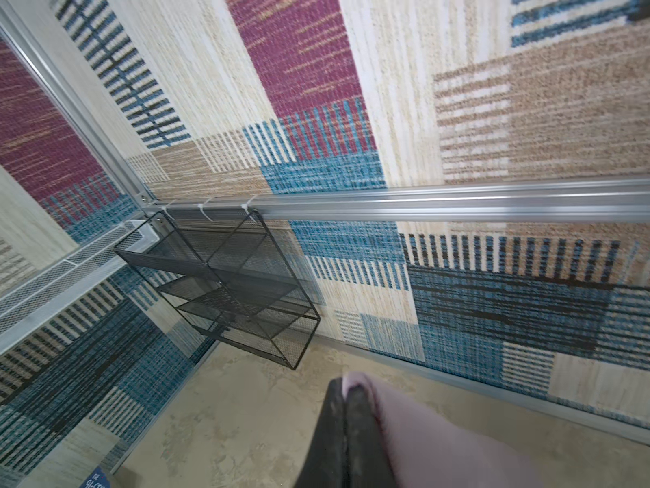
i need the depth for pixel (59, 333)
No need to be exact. Roughly 24 in.
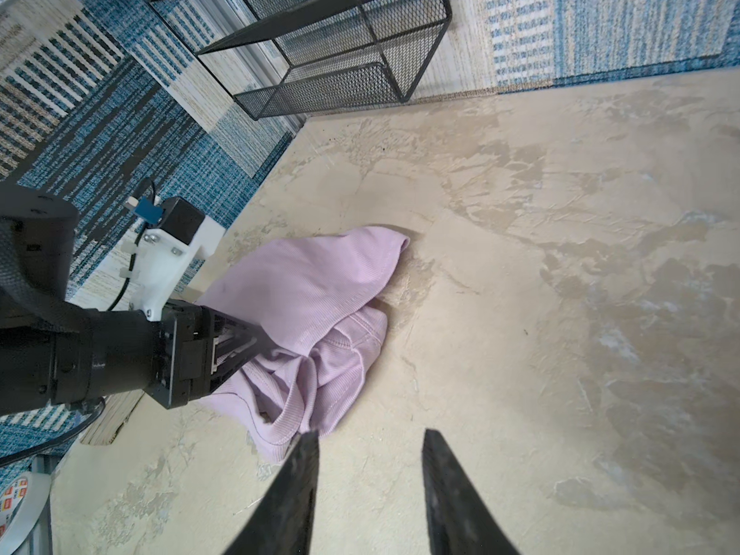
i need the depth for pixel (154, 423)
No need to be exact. Roughly 16 in.
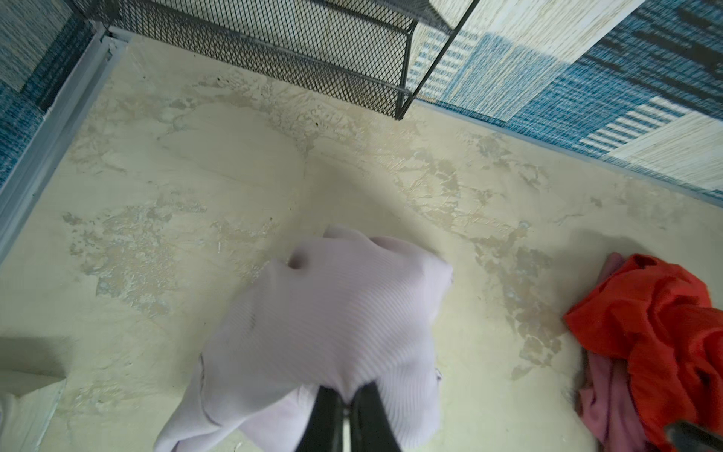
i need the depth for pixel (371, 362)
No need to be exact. Roughly 3 in.
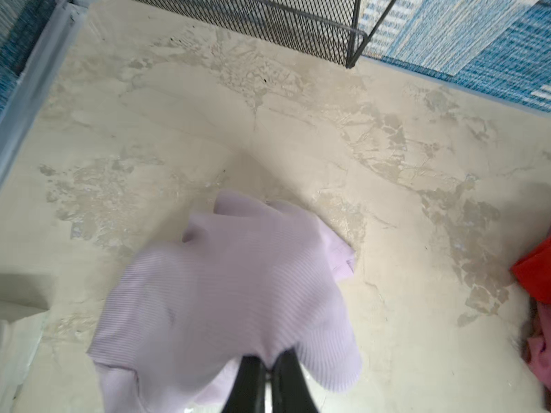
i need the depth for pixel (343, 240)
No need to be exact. Roughly 12 in.
